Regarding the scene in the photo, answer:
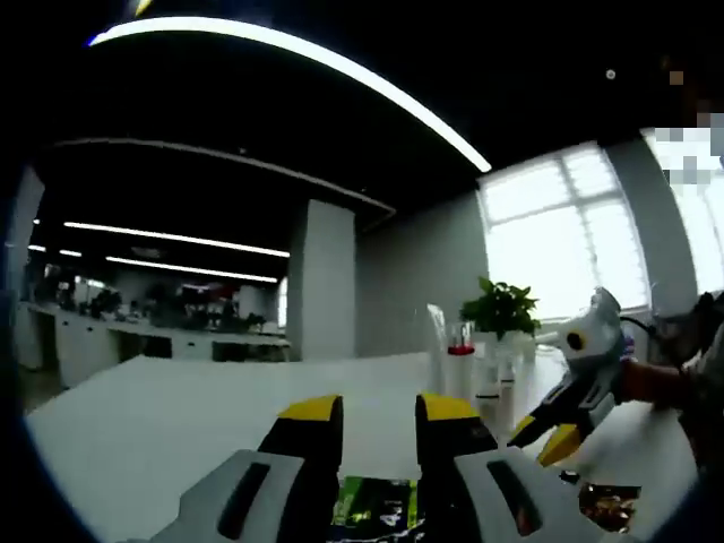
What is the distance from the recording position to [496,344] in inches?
33.76

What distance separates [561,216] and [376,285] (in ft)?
9.650

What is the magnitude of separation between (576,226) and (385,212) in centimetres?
277.1

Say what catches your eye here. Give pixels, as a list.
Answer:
- green sachet (373, 503)

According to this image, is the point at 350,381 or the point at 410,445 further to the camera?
the point at 350,381

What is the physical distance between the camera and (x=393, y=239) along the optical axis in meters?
3.818

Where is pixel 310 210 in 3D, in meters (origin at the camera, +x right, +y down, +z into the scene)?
(-0.869, -1.015, 3.101)

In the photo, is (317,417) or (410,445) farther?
(410,445)

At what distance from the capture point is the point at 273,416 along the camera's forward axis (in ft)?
1.119

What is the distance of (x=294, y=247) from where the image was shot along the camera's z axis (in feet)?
10.795

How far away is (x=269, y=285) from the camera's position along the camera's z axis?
4882mm

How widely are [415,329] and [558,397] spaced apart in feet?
10.108

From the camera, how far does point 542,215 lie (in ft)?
6.670

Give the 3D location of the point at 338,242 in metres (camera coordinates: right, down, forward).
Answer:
(-0.490, -0.592, 3.283)

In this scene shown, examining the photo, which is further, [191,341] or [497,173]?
[497,173]

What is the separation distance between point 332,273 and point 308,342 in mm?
950

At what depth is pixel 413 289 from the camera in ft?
10.972

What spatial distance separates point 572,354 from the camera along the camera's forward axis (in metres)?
0.195
